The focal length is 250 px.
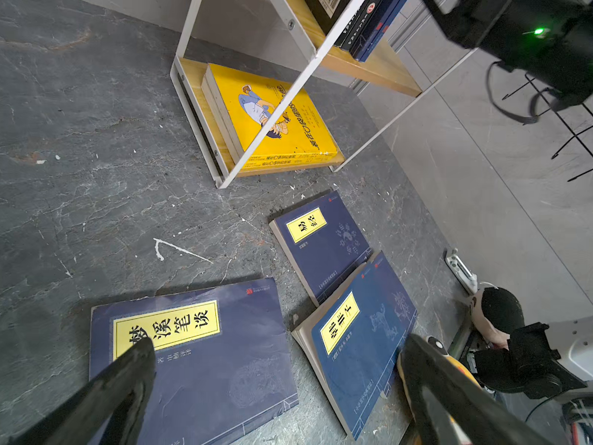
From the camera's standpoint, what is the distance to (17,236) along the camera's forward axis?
0.644 feet

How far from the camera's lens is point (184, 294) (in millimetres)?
244

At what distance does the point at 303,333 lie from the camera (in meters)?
0.306

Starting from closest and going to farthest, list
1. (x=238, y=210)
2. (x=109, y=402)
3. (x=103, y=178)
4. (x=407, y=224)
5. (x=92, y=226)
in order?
(x=109, y=402)
(x=92, y=226)
(x=103, y=178)
(x=238, y=210)
(x=407, y=224)

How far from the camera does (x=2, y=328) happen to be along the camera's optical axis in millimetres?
173

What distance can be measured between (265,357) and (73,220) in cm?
23.3

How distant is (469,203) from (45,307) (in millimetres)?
917

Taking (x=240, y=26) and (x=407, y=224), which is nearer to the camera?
(x=240, y=26)

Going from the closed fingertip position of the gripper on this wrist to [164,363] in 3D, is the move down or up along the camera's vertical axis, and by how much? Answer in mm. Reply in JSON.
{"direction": "down", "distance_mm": 69}

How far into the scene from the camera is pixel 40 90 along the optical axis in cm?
25.1

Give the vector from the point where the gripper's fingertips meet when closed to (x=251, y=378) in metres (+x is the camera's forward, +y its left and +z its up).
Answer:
(0.163, 0.039, -0.102)

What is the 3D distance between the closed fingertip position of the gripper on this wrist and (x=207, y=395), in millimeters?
183

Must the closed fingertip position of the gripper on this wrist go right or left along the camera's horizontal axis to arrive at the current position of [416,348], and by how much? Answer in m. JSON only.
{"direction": "right", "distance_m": 0.049}

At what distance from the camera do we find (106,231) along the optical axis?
23.8 cm

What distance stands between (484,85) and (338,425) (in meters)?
0.820

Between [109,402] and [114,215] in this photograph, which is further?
[114,215]

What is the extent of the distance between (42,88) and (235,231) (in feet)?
0.866

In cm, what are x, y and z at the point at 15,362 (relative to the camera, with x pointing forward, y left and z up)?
(17.1, 20.3, -9.4)

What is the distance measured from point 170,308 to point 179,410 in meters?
0.079

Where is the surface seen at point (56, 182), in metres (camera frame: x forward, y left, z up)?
(0.228, 0.237, 0.037)

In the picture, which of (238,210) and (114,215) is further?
(238,210)

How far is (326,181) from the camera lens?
1.701 feet

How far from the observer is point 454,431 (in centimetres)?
8.4

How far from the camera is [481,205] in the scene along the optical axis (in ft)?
2.444

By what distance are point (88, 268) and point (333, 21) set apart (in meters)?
0.311

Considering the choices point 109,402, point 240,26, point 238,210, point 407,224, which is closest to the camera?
point 109,402

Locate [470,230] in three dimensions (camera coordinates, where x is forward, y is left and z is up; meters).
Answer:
(0.775, -0.512, -0.020)
